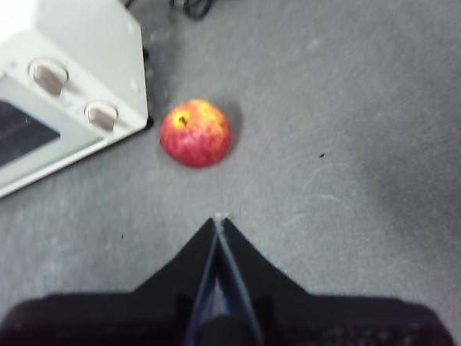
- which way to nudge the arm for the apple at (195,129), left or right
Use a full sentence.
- To bring the tool in line with the apple at (195,129), nudge it left.
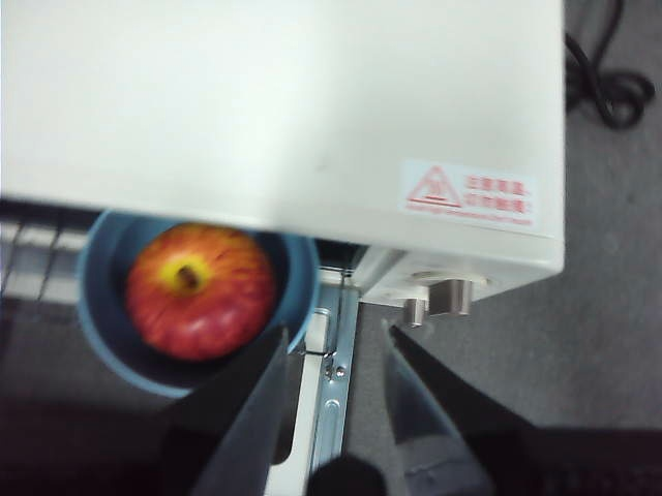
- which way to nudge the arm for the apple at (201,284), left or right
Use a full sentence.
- To bring the tool in line with the apple at (201,284), nudge it left.
